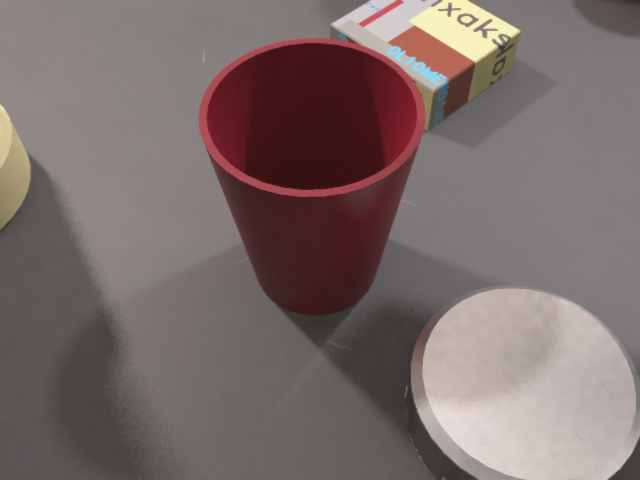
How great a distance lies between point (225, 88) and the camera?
0.274 metres

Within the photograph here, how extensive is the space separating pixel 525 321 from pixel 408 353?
0.180ft

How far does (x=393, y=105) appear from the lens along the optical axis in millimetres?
282

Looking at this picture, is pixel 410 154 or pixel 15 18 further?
pixel 15 18

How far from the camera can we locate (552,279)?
331 mm

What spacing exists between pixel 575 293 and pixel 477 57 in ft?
0.448

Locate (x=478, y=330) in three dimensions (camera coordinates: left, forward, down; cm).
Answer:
(-6.1, 27.6, 3.5)

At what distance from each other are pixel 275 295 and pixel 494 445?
11.4 centimetres

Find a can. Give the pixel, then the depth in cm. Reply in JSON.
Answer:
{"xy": [521, 390], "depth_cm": 26.1}

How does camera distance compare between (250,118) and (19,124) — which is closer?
(250,118)

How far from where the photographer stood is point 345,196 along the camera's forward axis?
0.238 metres

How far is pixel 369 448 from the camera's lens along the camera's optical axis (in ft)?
0.933

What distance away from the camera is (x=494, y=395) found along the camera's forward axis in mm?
260

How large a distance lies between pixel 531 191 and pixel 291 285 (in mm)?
142

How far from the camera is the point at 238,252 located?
1.123 feet

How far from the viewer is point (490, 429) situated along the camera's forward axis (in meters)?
0.252

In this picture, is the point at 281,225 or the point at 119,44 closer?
the point at 281,225

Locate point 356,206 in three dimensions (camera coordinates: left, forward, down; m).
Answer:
(-0.013, 0.247, -0.012)
